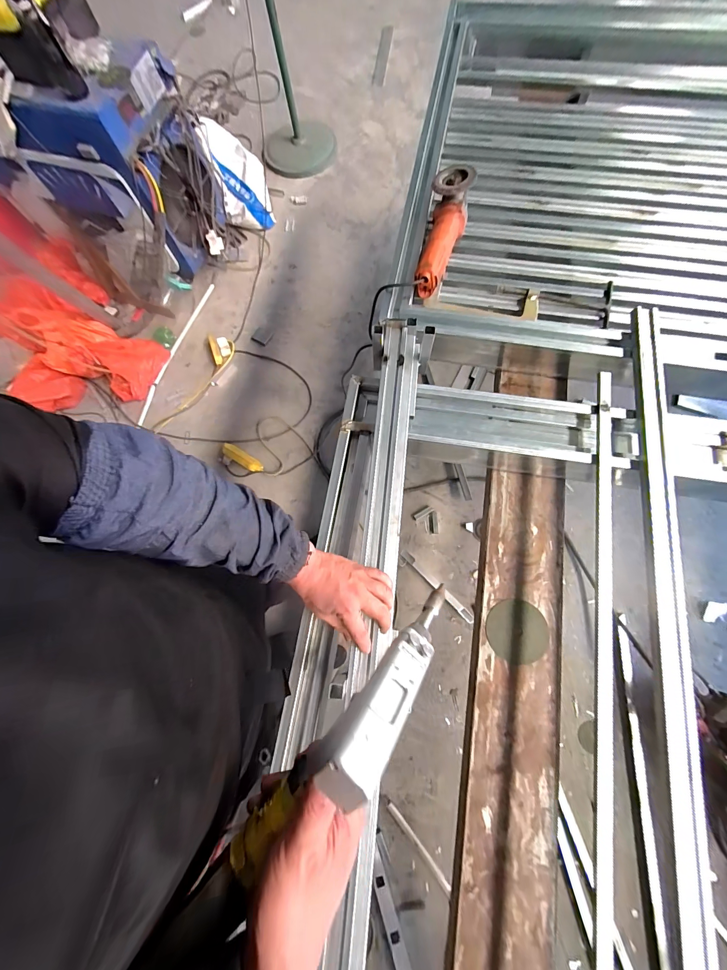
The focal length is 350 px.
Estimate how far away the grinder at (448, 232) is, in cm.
77.9
